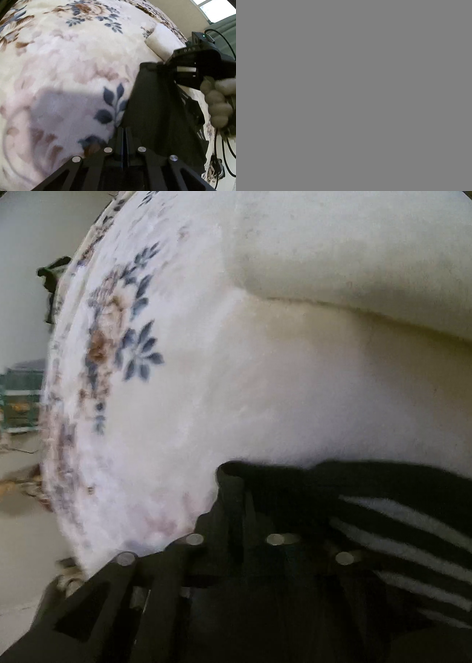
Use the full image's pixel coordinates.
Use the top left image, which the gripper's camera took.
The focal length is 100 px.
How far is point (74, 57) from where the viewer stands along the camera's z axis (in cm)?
13.0

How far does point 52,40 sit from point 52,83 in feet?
0.243

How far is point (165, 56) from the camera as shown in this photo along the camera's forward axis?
0.863 feet

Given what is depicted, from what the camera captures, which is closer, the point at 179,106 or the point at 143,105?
the point at 143,105

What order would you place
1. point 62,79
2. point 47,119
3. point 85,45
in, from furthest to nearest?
1. point 85,45
2. point 62,79
3. point 47,119

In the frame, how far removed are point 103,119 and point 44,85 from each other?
0.085 m

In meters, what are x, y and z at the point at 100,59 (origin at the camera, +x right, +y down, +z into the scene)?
(-0.028, -0.058, 0.154)

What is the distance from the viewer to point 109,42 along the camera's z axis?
17.8 cm

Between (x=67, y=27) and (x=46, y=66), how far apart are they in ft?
0.304

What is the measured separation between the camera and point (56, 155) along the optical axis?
0.081m

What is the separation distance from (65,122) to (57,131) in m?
0.015

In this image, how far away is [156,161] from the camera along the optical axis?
0.058 meters

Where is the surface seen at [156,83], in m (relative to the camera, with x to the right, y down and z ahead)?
(0.078, -0.024, 0.195)

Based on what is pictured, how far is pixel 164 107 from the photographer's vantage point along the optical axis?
0.598 feet

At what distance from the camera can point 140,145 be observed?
8.4 cm

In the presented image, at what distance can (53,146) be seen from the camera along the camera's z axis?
0.084m

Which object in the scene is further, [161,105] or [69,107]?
[161,105]
